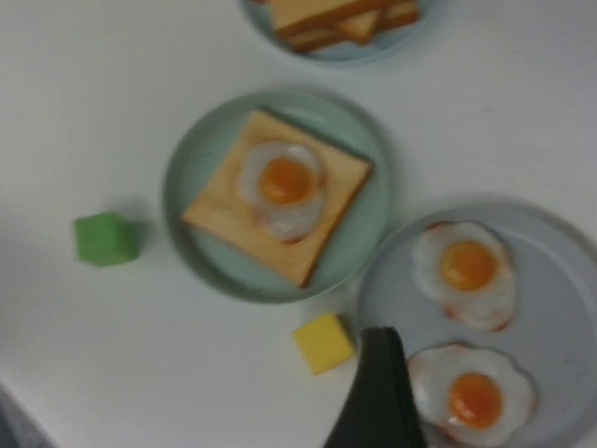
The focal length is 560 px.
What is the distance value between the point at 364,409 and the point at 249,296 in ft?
1.208

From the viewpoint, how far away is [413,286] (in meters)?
0.441

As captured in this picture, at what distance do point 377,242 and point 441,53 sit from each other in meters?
0.183

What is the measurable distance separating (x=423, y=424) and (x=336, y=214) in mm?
170

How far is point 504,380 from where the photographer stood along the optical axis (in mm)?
407

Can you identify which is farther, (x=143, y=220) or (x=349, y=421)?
(x=143, y=220)

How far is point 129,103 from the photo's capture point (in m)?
0.528

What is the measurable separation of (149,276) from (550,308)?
1.051 ft

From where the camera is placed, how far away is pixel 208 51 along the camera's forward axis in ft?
1.743

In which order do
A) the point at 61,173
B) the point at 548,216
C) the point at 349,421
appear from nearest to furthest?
the point at 349,421
the point at 548,216
the point at 61,173

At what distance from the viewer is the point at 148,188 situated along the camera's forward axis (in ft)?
1.645

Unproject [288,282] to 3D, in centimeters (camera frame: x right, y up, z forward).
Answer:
(-0.8, -4.8, 45.6)

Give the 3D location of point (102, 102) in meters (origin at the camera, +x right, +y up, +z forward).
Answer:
(-0.183, 0.113, 0.532)

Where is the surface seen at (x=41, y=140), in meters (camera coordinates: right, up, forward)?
(-0.239, 0.077, 0.531)

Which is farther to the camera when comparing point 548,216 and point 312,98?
point 312,98

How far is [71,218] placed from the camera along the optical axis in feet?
1.654

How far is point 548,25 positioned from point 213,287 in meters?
0.360

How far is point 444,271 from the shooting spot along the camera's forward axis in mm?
434

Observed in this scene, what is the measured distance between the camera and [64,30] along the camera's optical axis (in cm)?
56.2

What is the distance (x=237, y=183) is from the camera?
468 mm

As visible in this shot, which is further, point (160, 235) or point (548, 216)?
point (160, 235)

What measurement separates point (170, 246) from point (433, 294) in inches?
8.77

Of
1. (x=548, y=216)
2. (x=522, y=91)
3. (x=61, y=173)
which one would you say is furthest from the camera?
(x=61, y=173)
